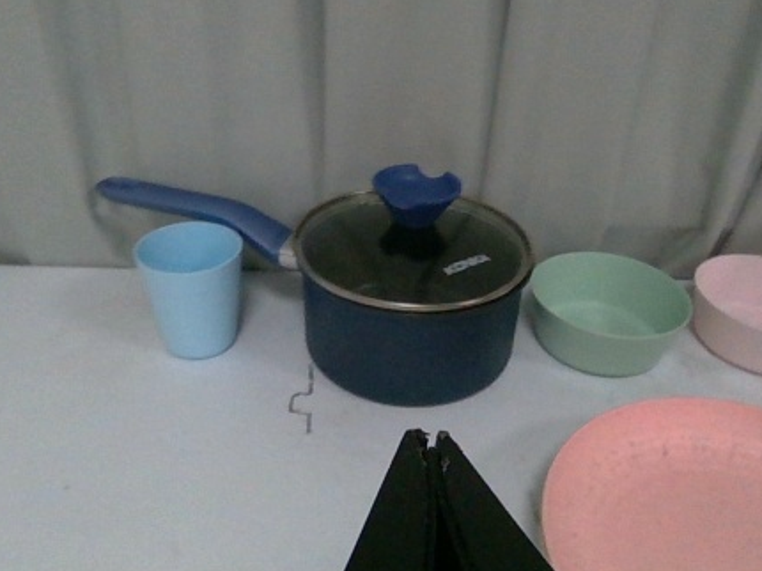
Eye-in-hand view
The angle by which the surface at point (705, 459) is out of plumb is 70°.
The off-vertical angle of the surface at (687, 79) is 5°.
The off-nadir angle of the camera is 58°.
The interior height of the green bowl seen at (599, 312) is 43 mm.
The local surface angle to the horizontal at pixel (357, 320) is 83°.
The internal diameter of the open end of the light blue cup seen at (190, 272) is 69 mm.
